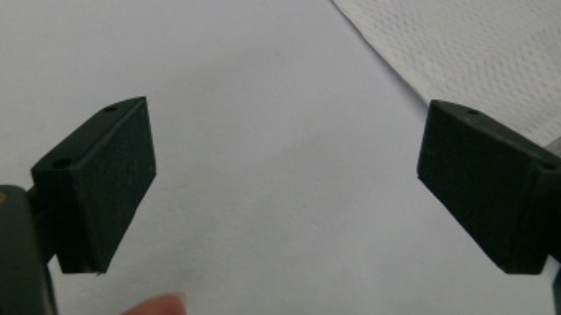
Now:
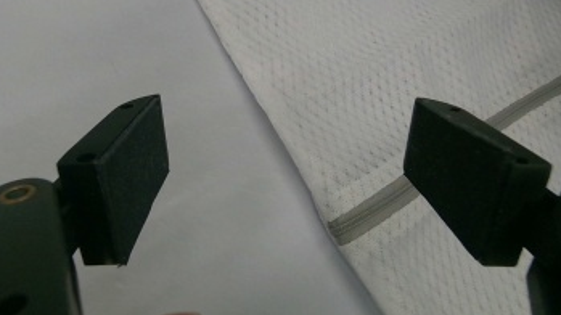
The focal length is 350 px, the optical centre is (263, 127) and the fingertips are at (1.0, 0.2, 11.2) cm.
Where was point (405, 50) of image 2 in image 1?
[529, 37]
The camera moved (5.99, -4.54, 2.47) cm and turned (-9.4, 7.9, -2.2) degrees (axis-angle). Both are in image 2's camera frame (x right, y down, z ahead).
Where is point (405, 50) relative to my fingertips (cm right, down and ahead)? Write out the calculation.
In image 1: (529, 37)
Lens distortion: small
Without the rotation = (529, 37) rotated by (9.4, -7.9, 2.2) degrees = (475, -7)
Parallax in x = 475 − 405 = 70 px
Pixels from centre = 475 − 263 = 212 px
Depth = (focal length × move right − pixels from centre × move ahead) / parallax = (350 × 5.99 − 212 × 2.47) / 70 = (2096.5 − 523.64) / 70 = 1572.86 / 70 = 22.5 cm
Right of the camera = (x − centre x) × depth / focal length = (405 − 263) × 22.5 / 350 = 9.1 cm
Down from the camera = (y − centre y) × depth / focal length = (50 − 127) × 22.5 / 350 = -5.0 cm
From the fingertips = (right, down, depth) − fingertips = (9.1, -5.0, 22.5) − (1.0, 0.2, 11.2) = (8.1, -5.2, 11.3) cm
Would the fingertips close on that exact spot? no
